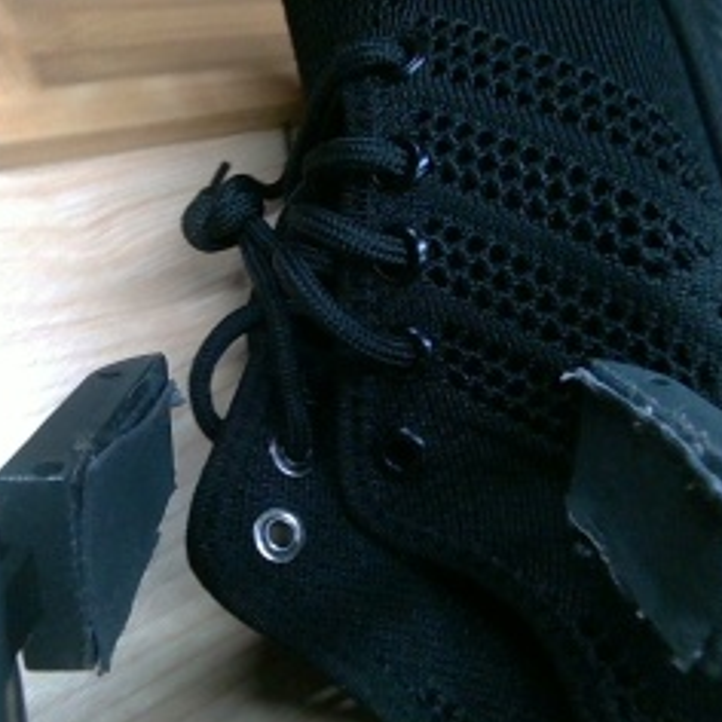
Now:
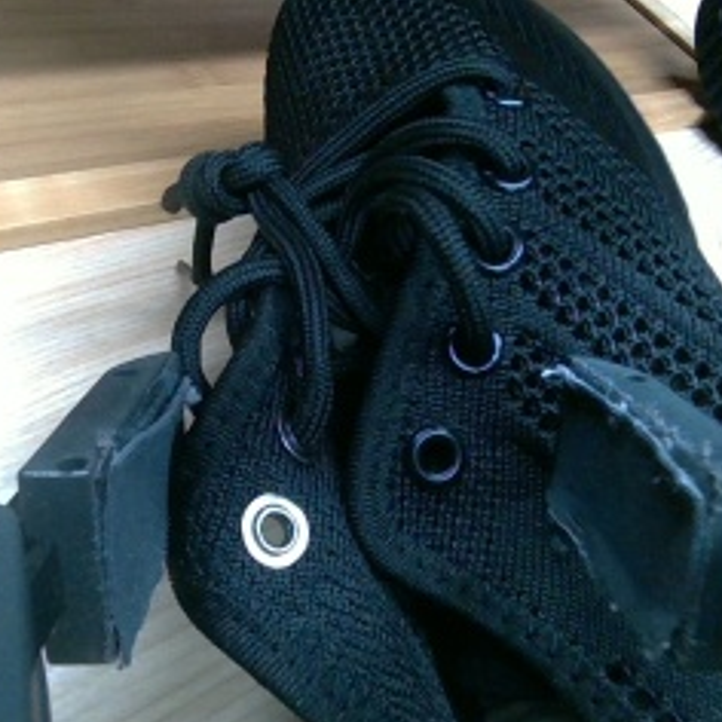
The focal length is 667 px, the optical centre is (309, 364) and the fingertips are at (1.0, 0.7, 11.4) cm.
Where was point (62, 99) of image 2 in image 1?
[187, 4]
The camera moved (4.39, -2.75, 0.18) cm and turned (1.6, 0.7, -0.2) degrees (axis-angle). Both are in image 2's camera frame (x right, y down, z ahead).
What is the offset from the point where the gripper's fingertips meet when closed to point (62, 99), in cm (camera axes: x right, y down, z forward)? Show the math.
Same point in image 1: (187, 4)
Lens distortion: small
Without the rotation = (187, 4) rotated by (-1.6, -0.7, 0.2) degrees = (182, 26)
Shift in x = 182 - 62 = 120 px
Pixels from centre = 182 - 309 = -127 px
Depth = (focal length * move right - pixels from centre * move ahead) / shift = (667 * 4.39 - (-127) * 0.18) / 120 = (2928.13 - (-22.86)) / 120 = 2950.99 / 120 = 24.6 cm
Right of the camera ≈ -9.2 cm
Down from the camera ≈ -9.9 cm
From the fingertips = (right, down, depth) - fingertips = (-9.2, -9.9, 24.6) - (1.0, 0.7, 11.4) = (-10.2, -10.6, 13.2) cm
Would closing now pinch that exact spot? no
